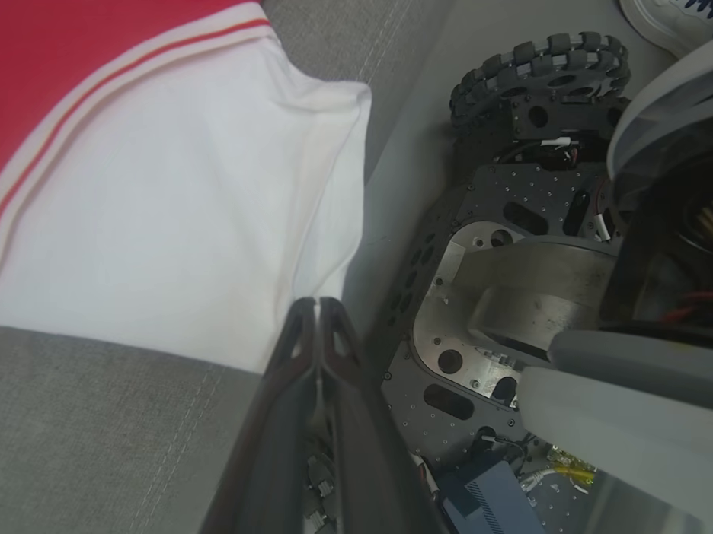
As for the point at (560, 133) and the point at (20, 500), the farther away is the point at (560, 133).
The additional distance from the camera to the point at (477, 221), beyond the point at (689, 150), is 33.2 cm.
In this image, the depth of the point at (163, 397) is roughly 16.9 cm.
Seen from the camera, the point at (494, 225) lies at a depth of 51.4 cm.
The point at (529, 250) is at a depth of 35.8 cm.
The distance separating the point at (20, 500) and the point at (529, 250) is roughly 38.9 cm.
